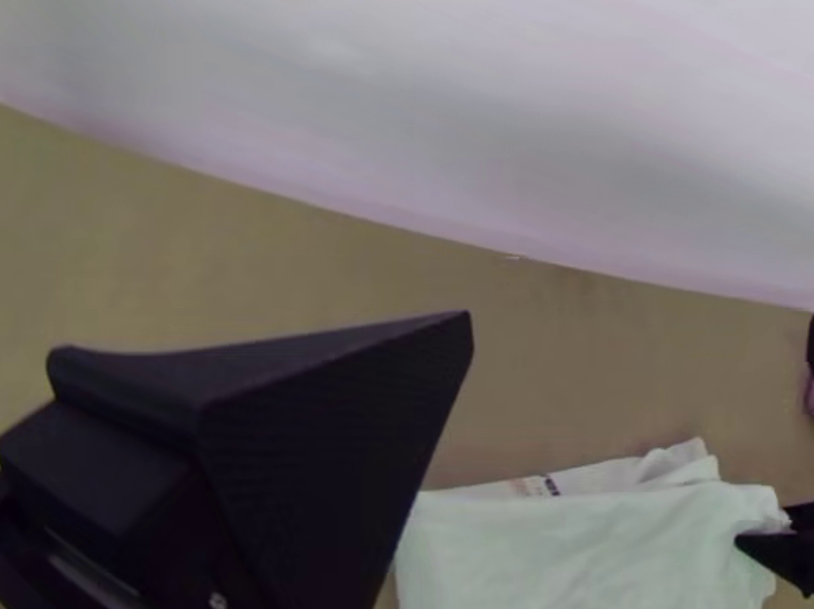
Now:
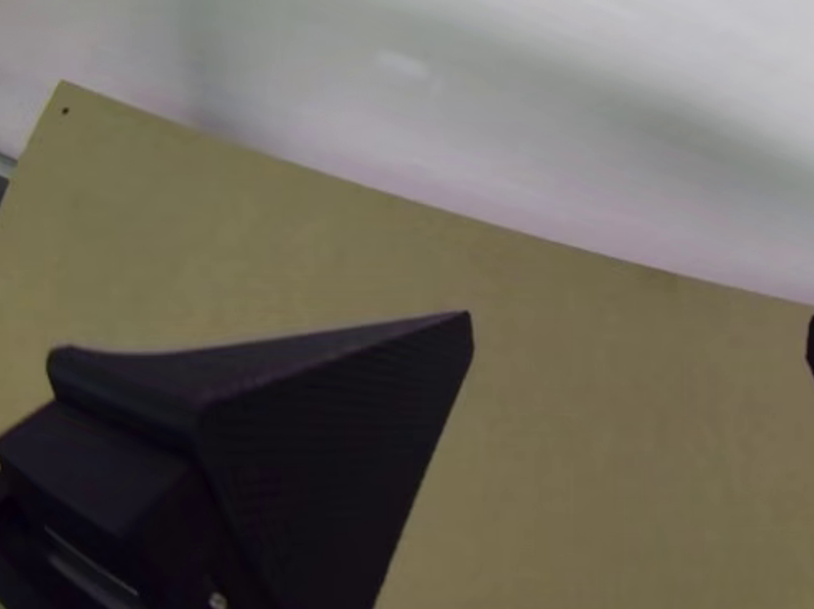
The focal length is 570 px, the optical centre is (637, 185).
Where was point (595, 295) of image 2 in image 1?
[499, 299]
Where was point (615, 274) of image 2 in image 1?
[521, 274]
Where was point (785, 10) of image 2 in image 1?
out of view
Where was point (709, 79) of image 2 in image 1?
[615, 56]
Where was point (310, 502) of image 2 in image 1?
on the gripper
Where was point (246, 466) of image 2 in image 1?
on the gripper
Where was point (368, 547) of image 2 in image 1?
on the gripper
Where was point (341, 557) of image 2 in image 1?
on the gripper
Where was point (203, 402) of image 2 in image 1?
on the gripper
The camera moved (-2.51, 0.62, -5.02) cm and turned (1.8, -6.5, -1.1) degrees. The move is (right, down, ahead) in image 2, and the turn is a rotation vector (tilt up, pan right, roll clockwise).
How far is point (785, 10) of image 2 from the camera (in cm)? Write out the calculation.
Same point in image 1: out of view, so can't triangulate
Estimated depth ~ 36.2 cm
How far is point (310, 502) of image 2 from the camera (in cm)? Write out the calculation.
Same point in image 1: it moves with the camera, so can't triangulate
Estimated depth ~ 5.3 cm
